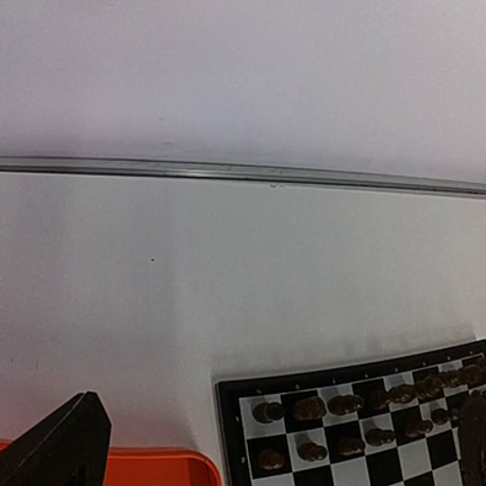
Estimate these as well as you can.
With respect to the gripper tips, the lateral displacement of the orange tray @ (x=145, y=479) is 10cm to the left.
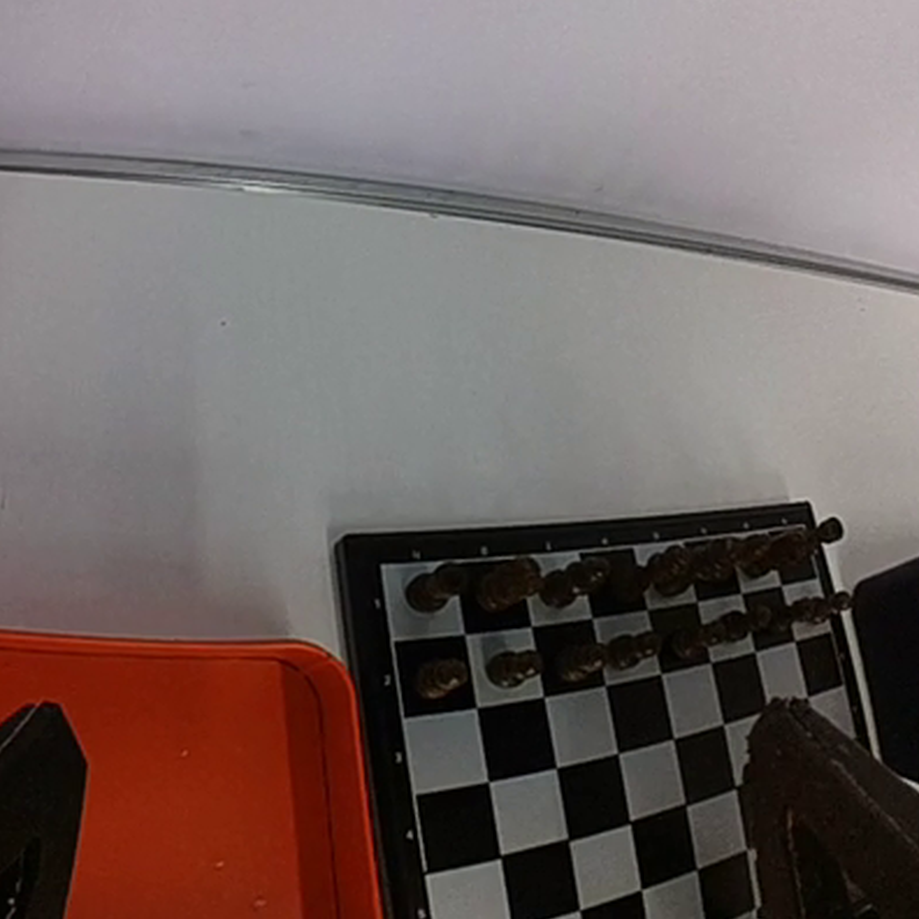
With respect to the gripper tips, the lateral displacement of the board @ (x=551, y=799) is 6cm to the right.
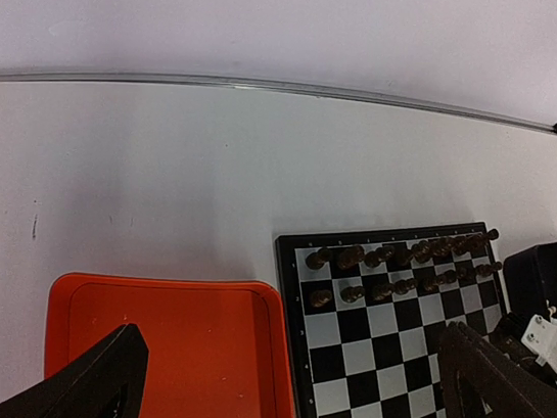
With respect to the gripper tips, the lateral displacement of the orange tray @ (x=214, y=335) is 7cm to the left.
